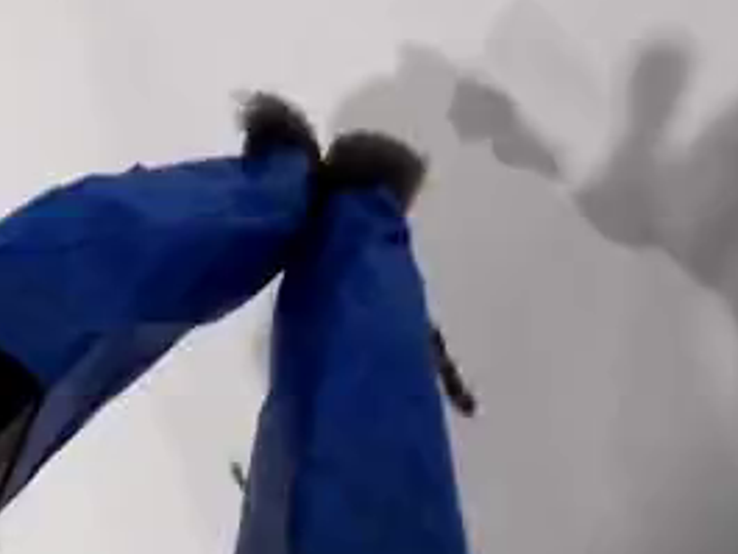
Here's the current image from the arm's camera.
Query: how far between the spot at pixel column 616, row 199 and the spot at pixel column 516, row 87
a. 0.054m
b. 0.117m
c. 0.254m
d. 0.025m
Result: d
Query: depth of the spot at pixel column 516, row 87
a. 0.067m
b. 0.037m
c. 0.121m
d. 0.218m
Result: d
Query: Checking: how far is the spot at pixel column 703, row 235 from my camera right now?
a. 0.815m
b. 0.202m
c. 0.100m
d. 0.405m
Result: b
Query: between the spot at pixel column 731, row 346 and the spot at pixel column 45, row 23 which is further from camera
a. the spot at pixel column 731, row 346
b. the spot at pixel column 45, row 23
Result: b
Query: what depth is the spot at pixel column 580, row 251 at
a. 0.412m
b. 0.805m
c. 0.211m
Result: c
